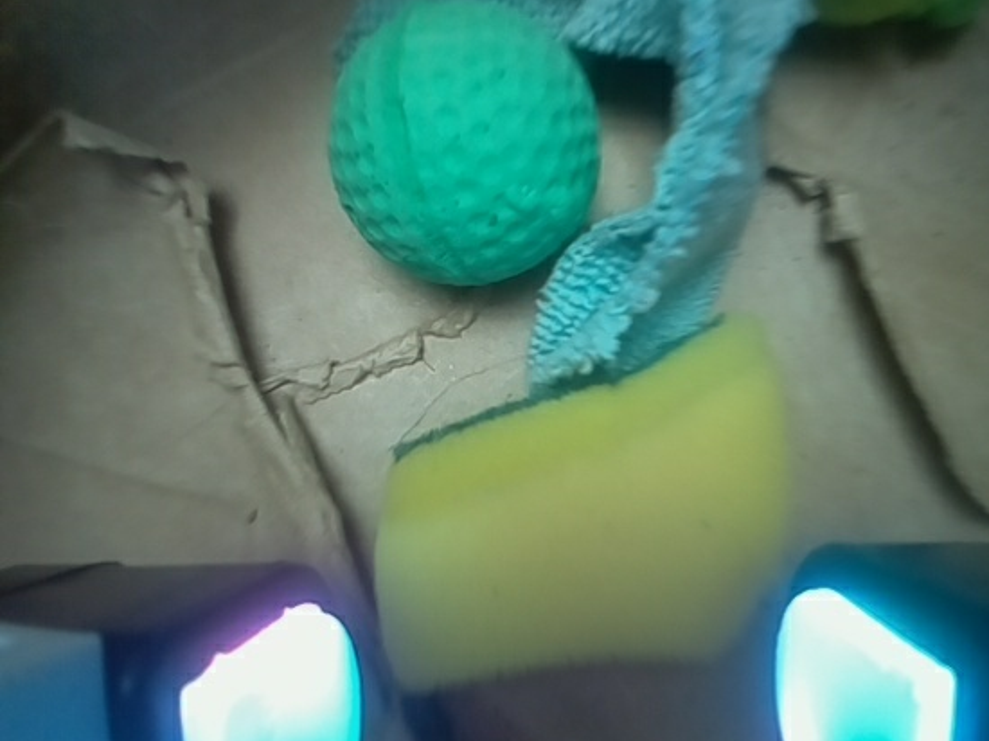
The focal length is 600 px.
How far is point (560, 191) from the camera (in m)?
0.08
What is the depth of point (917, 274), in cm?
10.6
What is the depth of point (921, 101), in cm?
11.2
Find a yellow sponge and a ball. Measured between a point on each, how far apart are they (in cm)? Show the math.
Yellow sponge: pixel (572, 479), depth ≈ 9.2 cm
Ball: pixel (464, 124), depth ≈ 7.0 cm
Gap in the image plane ≈ 4.7 cm
Depth gap = 9.2 - 7.0 = 2.2 cm
Straight-line distance = √(gap in the image plane² + depth gap²) = √(4.7² + 2.2²) = 5.2 cm
